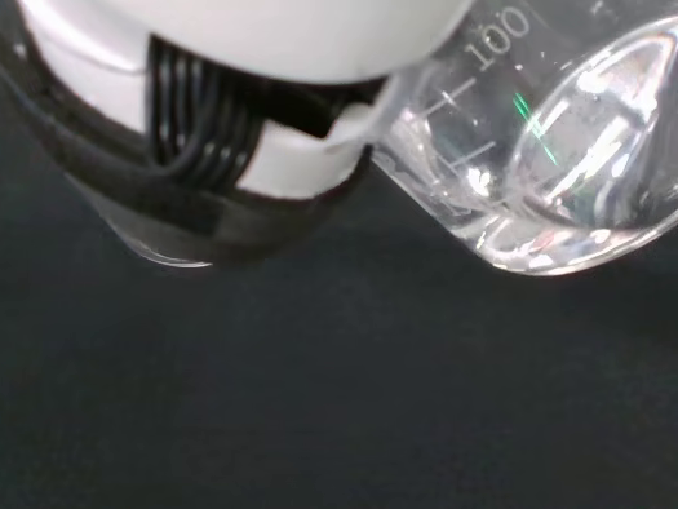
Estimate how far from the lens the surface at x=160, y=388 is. The camera is 24.5 centimetres from the surface at x=160, y=388.
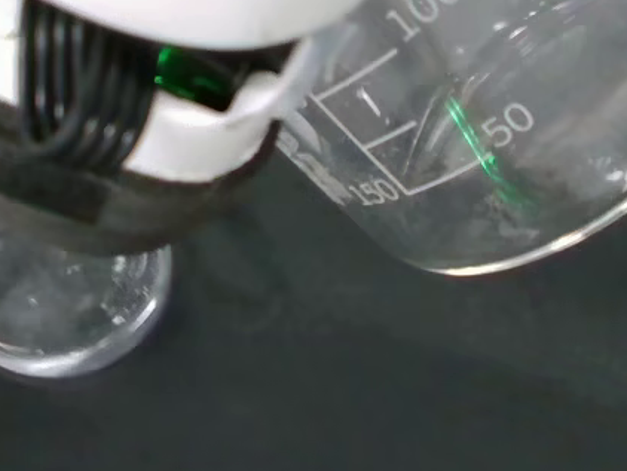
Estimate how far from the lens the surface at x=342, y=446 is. The camera is 24.2 centimetres from the surface at x=342, y=446.
